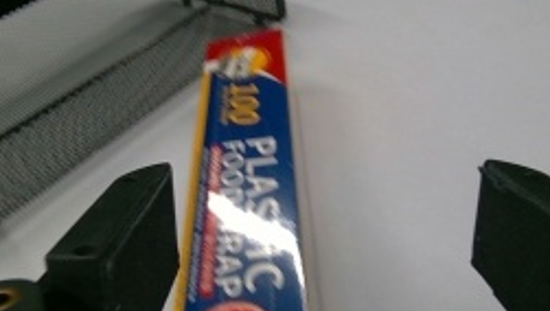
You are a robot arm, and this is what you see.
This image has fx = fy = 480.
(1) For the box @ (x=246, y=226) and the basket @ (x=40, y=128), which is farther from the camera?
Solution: the basket
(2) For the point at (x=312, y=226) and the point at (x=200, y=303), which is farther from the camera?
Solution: the point at (x=312, y=226)
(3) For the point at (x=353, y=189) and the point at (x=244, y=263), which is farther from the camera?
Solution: the point at (x=353, y=189)
